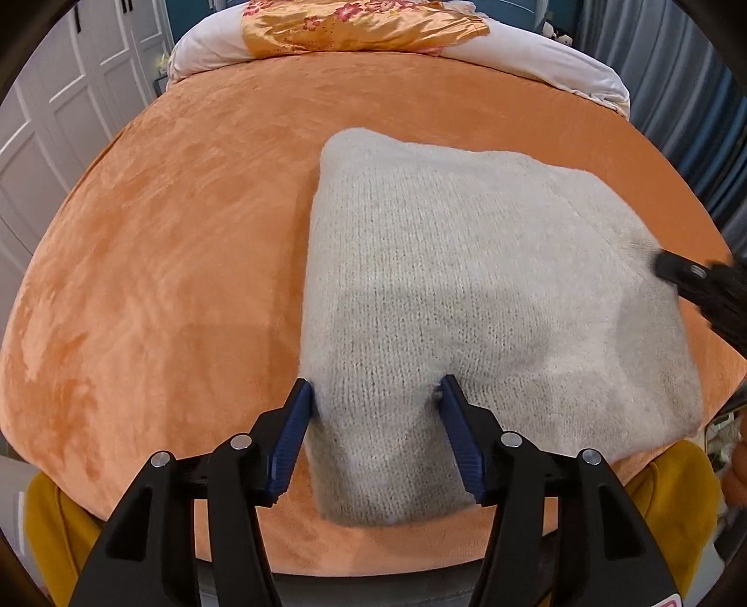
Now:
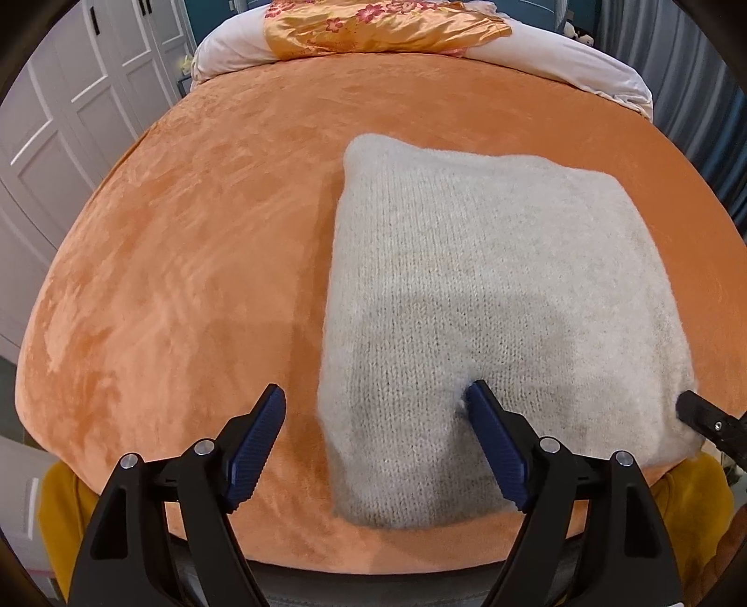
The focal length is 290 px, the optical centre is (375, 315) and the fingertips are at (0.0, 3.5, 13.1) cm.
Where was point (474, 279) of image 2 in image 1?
[460, 272]
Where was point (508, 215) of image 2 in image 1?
[491, 210]
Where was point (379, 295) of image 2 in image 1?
[362, 292]
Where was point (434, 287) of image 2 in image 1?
[418, 282]
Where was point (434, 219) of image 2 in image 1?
[417, 215]
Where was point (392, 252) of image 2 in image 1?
[374, 249]
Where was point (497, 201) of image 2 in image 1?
[480, 198]
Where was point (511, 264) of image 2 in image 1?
[496, 257]
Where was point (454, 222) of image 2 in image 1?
[438, 218]
